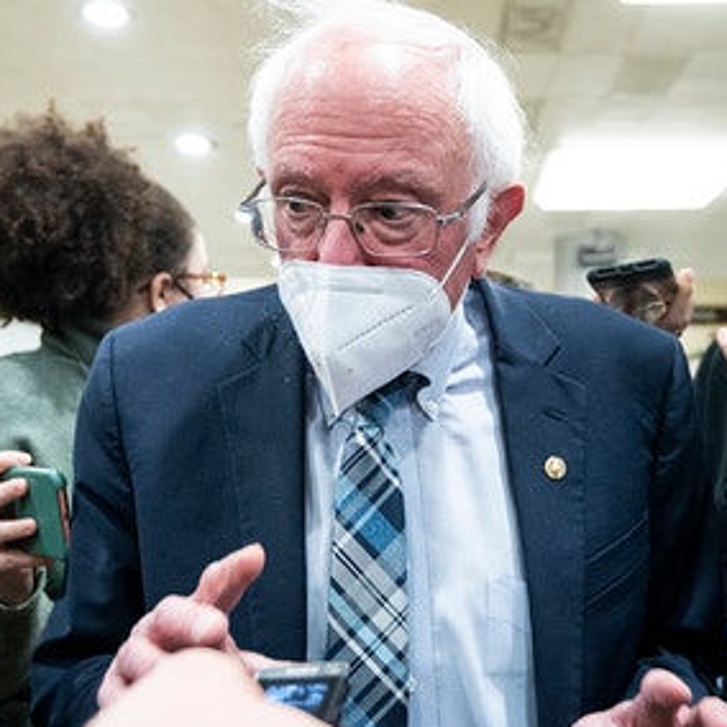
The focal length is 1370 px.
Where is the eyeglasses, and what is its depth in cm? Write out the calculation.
Location: (362, 218)
Opposite edges: (249, 221), (459, 218)
Span in the image = √((459 − 249)² + (221 − 218)²) = 210 px
Actual span ≈ 13.8 cm
Distance from the camera = focal length × actual span ÷ span in the image = 1370 × 13.8 ÷ 210 = 90.0 cm
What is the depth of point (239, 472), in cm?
88.2
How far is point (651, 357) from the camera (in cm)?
94.2
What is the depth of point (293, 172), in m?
0.888
